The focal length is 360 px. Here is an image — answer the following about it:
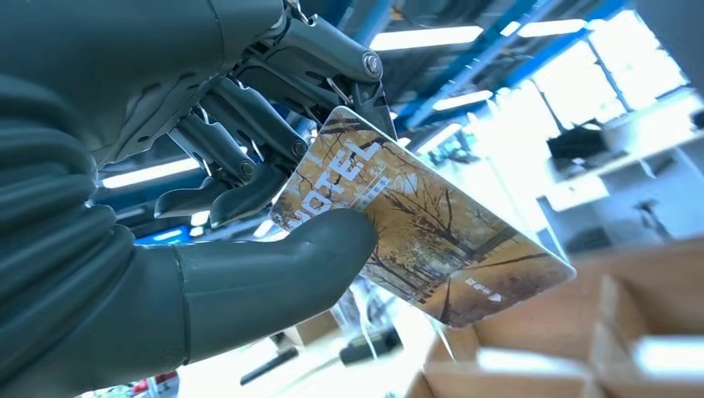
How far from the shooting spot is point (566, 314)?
0.164m
